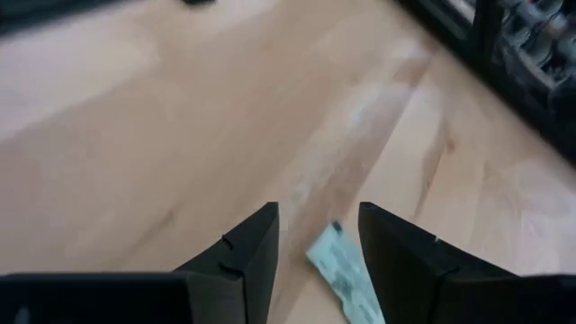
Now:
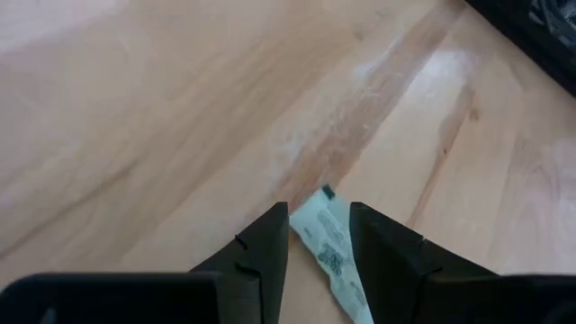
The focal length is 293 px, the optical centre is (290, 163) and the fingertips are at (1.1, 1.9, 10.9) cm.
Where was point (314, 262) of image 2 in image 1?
[329, 290]
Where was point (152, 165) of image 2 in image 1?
[190, 210]
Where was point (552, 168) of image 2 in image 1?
[513, 194]
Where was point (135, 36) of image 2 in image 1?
[168, 92]
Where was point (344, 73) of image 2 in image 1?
[342, 115]
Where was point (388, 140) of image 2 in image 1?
[381, 175]
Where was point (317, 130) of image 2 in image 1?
[323, 170]
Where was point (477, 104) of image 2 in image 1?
[453, 136]
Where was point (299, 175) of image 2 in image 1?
[312, 212]
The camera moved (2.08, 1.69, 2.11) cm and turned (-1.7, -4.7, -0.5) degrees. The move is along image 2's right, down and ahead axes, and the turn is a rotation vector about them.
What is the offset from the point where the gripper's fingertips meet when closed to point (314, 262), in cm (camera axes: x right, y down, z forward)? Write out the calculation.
Match in image 1: (329, 290)
Lens distortion: small
Corrected for the turn = (329, 290) rotated by (1.7, 4.7, 0.5) degrees = (352, 282)
Parallax in x = 352 - 314 = 38 px
Pixels from centre = 352 - 290 = 62 px
Depth = (focal length * move right - pixels from centre * move ahead) / parallax = (293 * 2.08 - 62 * 2.11) / 38 = (609.44 - 130.82) / 38 = 478.62 / 38 = 12.6 cm
Right of the camera = (x - centre x) * depth / focal length = (314 - 290) * 12.6 / 293 = 1.0 cm
Down from the camera = (y - centre y) * depth / focal length = (262 - 163) * 12.6 / 293 = 4.3 cm
Offset = (right, down, depth) - fingertips = (1.0, 4.3, 12.6) - (1.1, 1.9, 10.9) = (-0.1, 2.4, 1.7) cm
Between the fingers? no
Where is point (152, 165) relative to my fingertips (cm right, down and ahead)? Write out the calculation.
Match in image 1: (190, 210)
Lens distortion: small
Corrected for the turn = (190, 210) rotated by (1.7, 4.7, 0.5) degrees = (216, 199)
Parallax in x = 216 - 152 = 64 px
Pixels from centre = 216 - 290 = -74 px
Depth = (focal length * move right - pixels from centre * move ahead) / parallax = (293 * 2.08 - (-74) * 2.11) / 64 = (609.44 - (-156.14)) / 64 = 765.58 / 64 = 12.0 cm
Right of the camera = (x - centre x) * depth / focal length = (152 - 290) * 12.0 / 293 = -5.7 cm
Down from the camera = (y - centre y) * depth / focal length = (165 - 163) * 12.0 / 293 = 0.1 cm
Offset = (right, down, depth) - fingertips = (-5.7, 0.1, 12.0) - (1.1, 1.9, 10.9) = (-6.8, -1.8, 1.1) cm
Between the fingers? no
